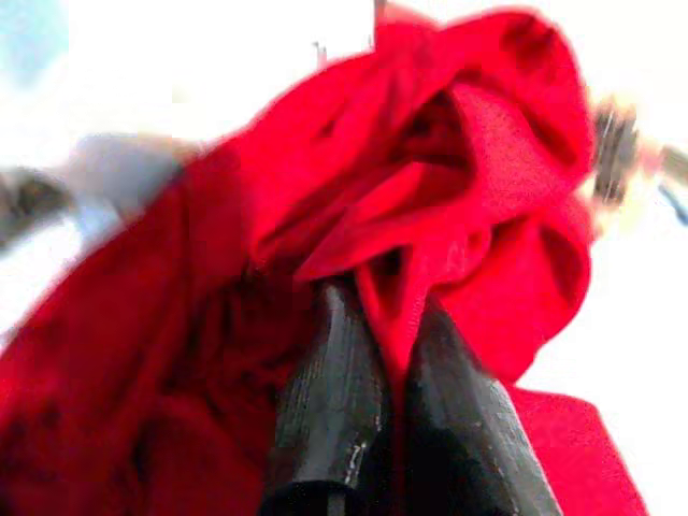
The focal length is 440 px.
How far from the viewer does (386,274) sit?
0.075 m

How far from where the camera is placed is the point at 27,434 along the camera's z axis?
11.6 cm

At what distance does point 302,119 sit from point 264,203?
0.025m

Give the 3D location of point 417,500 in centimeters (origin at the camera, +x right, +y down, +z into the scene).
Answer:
(1.0, 3.4, 5.9)

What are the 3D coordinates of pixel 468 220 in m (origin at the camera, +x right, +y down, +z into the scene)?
(0.024, -0.006, 0.084)

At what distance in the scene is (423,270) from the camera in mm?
75

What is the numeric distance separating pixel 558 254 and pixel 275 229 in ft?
0.227

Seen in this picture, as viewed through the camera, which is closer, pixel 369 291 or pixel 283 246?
pixel 369 291

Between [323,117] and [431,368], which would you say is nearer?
[431,368]

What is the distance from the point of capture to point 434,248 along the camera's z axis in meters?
0.080

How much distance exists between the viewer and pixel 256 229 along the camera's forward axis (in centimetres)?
10.9

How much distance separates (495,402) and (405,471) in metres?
0.016

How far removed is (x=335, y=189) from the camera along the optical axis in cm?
10.9

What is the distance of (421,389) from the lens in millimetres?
61

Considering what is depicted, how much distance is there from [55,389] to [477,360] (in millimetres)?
114

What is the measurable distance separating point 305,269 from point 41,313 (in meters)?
0.091

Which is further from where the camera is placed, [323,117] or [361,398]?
[323,117]

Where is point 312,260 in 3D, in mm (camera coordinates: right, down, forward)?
(-6, 1, 85)

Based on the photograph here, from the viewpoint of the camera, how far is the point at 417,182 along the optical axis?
0.308 feet

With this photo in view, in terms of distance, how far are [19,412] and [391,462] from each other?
11.2 centimetres

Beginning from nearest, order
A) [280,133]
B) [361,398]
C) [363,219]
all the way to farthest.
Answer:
[361,398], [363,219], [280,133]

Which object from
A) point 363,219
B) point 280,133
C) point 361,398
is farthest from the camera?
point 280,133

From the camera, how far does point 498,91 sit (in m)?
0.096
